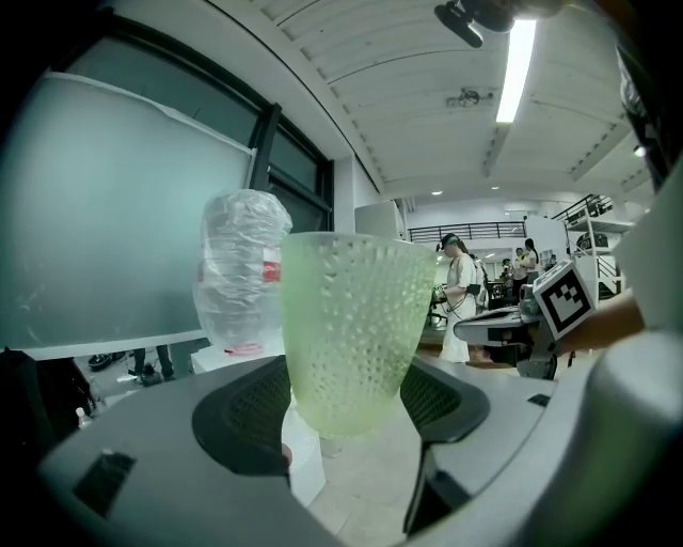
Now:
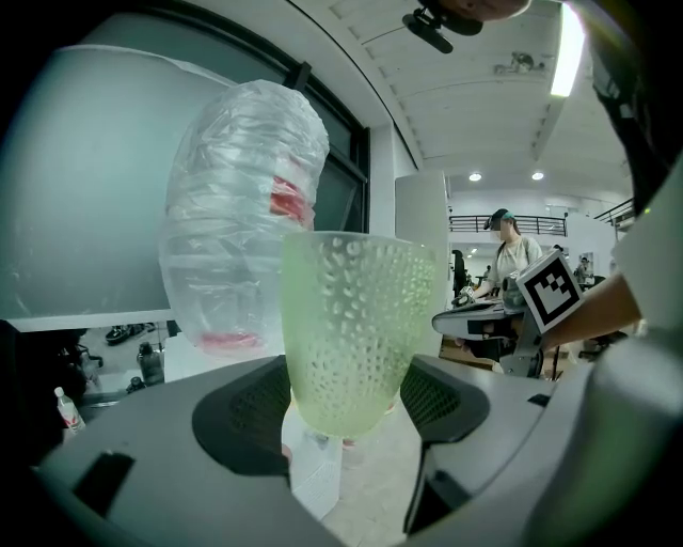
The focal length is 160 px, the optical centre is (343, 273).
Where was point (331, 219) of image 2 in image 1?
hidden
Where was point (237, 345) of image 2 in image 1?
[252, 347]
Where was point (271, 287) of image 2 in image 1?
[267, 317]
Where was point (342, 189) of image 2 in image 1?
[308, 219]
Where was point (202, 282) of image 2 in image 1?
[235, 318]
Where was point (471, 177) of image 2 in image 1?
[433, 193]
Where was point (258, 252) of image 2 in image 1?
[260, 302]
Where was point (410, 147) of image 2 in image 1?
[371, 174]
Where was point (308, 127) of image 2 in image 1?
[278, 223]
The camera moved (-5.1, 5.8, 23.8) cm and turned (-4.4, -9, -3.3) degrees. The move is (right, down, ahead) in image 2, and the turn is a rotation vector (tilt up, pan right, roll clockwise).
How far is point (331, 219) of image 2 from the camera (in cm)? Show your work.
Match in image 1: hidden, so can't triangulate
Depth by eye ≈ 136.4 cm
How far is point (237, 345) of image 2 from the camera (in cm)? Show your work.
Match in image 1: (252, 347)
Lens distortion: too large to triangulate
Depth by eye ≈ 17.4 cm
